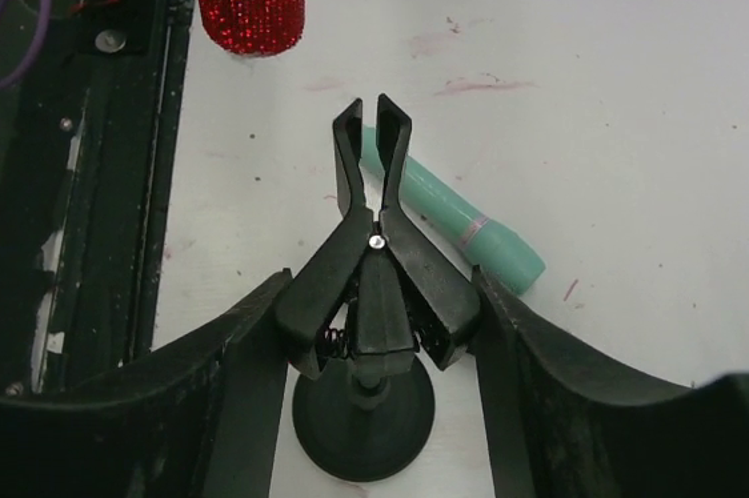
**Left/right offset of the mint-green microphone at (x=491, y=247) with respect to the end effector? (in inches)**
right by 3.1in

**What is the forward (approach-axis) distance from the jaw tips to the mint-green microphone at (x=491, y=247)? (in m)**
around 0.176m

